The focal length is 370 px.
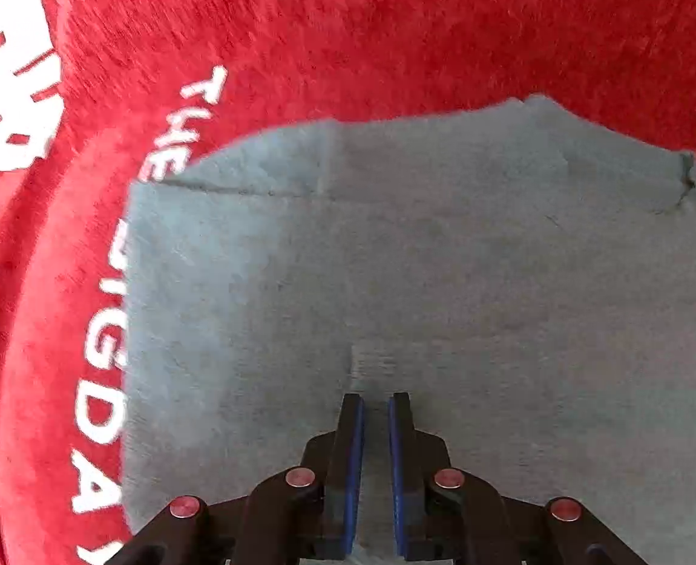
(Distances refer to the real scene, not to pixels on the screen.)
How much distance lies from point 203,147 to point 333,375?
158mm

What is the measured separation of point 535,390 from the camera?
0.452 ft

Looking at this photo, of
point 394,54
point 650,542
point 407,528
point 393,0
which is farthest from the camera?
point 394,54

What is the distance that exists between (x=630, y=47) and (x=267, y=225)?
0.234 meters

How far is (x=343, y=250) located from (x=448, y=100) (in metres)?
0.118

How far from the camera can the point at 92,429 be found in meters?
0.148

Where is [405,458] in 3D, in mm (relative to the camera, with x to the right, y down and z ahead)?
(15, 46, 90)

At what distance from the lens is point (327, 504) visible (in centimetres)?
7.3

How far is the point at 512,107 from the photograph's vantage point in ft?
0.607

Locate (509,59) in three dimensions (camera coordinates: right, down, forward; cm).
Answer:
(9.0, -13.3, 17.6)

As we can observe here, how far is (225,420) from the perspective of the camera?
0.143 m

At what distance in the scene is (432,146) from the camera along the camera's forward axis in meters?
0.180

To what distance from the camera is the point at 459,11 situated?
15.7cm

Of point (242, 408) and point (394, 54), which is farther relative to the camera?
point (394, 54)

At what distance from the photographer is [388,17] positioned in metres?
0.169

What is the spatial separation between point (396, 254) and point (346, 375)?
0.182 feet

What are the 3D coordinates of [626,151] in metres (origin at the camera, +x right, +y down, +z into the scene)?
(0.174, -0.088, 0.178)

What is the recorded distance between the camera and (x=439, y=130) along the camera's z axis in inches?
7.23

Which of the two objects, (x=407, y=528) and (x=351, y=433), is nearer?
(x=407, y=528)

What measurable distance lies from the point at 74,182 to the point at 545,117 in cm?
33.6

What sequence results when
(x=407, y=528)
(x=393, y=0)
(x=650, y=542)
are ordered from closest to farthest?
(x=407, y=528)
(x=650, y=542)
(x=393, y=0)

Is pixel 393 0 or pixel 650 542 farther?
pixel 393 0

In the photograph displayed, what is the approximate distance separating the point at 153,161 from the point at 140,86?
83 mm
